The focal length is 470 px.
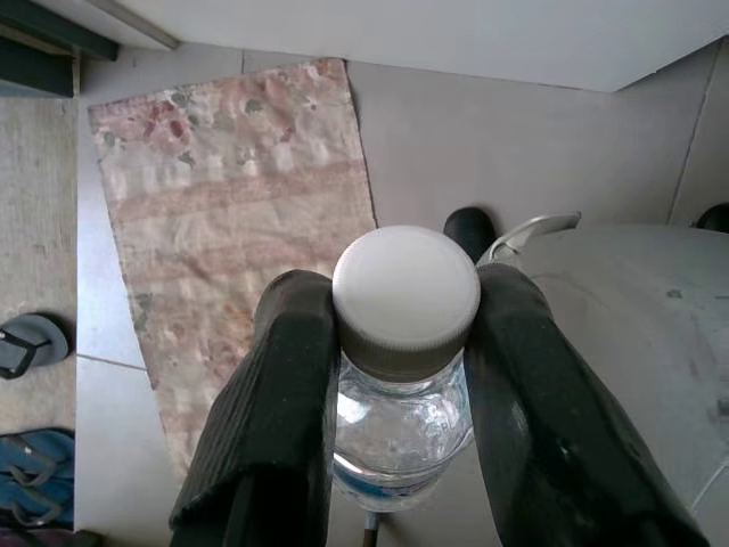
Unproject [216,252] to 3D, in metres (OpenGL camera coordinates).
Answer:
(-0.228, 0.029, -0.701)

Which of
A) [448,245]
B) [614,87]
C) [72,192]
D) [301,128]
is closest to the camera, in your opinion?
[448,245]

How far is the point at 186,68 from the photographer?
2.143 feet

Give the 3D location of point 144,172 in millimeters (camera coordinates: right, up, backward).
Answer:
(-336, 149, -693)

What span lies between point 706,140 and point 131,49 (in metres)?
0.785

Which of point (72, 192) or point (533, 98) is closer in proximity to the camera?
point (533, 98)

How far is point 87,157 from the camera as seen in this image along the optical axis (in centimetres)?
70.1

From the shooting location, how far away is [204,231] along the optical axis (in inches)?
27.47

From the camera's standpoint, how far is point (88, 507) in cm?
82.7

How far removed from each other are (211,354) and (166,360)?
0.079 metres

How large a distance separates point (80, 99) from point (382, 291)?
2.577ft

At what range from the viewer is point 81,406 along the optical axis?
789 millimetres

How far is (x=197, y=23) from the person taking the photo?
540mm

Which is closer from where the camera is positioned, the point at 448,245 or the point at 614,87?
the point at 448,245

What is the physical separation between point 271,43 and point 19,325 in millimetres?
669

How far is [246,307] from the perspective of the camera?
0.710m

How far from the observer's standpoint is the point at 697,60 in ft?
1.821

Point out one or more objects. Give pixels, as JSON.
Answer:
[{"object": "water bottle", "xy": [402, 342]}]
